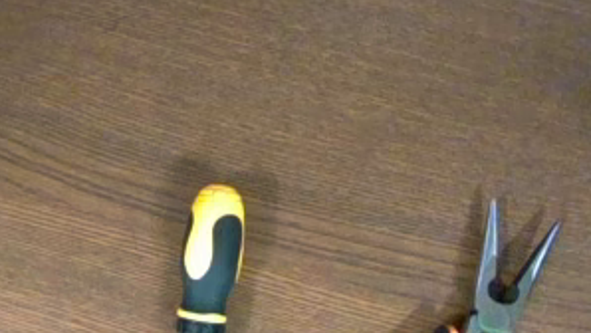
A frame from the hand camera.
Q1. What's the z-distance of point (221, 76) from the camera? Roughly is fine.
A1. The depth is 0.36 metres.

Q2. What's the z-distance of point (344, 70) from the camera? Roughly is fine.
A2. The depth is 0.36 metres.

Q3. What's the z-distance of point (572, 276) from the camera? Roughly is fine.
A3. The depth is 0.34 metres.

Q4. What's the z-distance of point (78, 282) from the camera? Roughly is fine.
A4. The depth is 0.32 metres.

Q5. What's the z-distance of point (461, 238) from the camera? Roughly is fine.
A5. The depth is 0.34 metres.

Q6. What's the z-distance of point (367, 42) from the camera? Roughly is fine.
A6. The depth is 0.37 metres.

